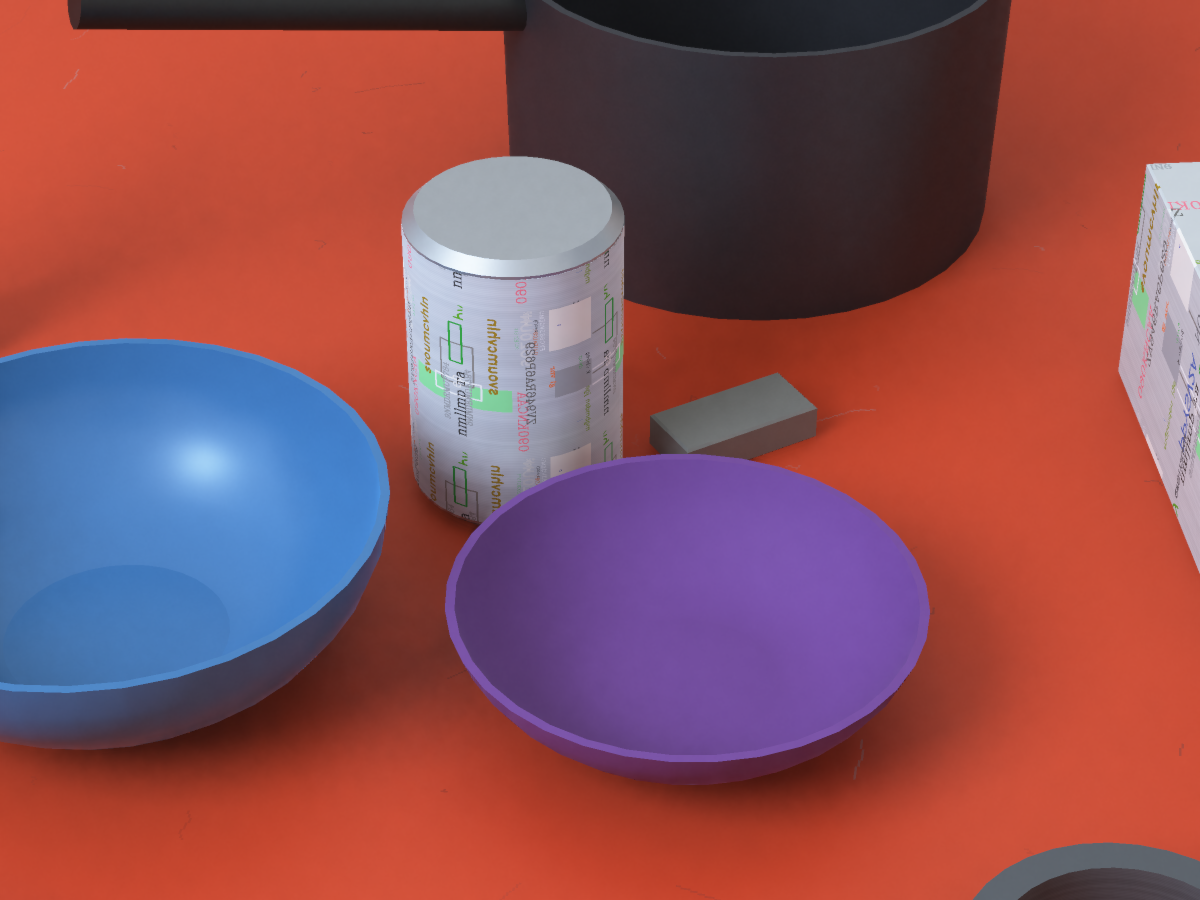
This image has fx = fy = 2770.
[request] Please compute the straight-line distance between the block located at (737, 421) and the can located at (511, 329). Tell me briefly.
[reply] About 4.6 inches.
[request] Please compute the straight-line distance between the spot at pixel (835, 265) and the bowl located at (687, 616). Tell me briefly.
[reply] About 7.7 inches.
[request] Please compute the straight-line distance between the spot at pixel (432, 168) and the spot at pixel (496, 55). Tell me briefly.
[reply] About 4.0 inches.
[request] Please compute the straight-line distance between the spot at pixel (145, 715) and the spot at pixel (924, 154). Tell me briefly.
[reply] About 15.4 inches.
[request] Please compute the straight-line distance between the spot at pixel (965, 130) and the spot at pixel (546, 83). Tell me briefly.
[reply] About 6.3 inches.
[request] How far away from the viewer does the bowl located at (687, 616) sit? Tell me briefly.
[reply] Roughly 35.9 inches.
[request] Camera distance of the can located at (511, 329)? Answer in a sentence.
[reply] The depth is 35.5 inches.
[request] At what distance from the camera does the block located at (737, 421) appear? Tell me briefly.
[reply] Estimated at 38.7 inches.
